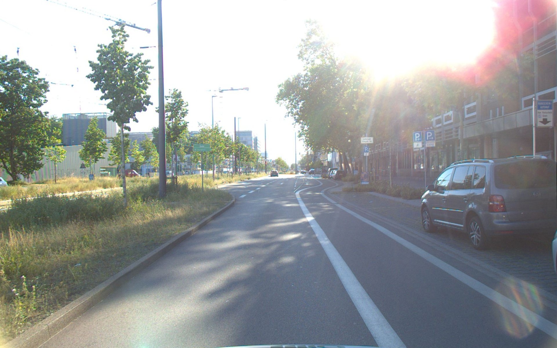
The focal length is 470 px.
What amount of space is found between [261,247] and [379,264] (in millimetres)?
2634

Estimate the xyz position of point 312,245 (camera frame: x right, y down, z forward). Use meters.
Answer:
(0.61, 1.48, 9.83)

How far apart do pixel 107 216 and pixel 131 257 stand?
642 cm

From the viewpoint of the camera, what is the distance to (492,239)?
8.41 meters

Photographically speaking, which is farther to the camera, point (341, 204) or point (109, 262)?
point (341, 204)

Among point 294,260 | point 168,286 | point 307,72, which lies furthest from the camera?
point 307,72

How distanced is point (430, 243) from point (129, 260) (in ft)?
20.4

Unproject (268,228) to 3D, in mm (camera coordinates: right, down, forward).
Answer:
(-387, 1474, 12557)

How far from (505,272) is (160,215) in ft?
32.7

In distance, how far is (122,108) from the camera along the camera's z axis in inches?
608

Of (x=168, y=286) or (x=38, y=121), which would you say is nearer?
(x=168, y=286)

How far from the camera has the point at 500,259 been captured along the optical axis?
8.05 m

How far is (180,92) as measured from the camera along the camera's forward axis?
2641 cm

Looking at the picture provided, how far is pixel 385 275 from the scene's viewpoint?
701 cm

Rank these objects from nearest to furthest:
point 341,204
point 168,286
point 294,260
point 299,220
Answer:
point 168,286, point 294,260, point 299,220, point 341,204

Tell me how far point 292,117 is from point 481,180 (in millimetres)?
43866

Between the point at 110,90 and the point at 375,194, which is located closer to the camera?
the point at 110,90

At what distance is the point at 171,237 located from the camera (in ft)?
33.1

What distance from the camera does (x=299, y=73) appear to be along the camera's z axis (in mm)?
48926

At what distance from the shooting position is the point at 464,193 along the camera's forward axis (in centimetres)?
961

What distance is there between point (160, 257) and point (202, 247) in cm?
139

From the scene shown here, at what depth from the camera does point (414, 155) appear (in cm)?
5335

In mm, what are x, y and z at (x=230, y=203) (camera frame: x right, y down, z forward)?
(-2338, 1366, 21003)
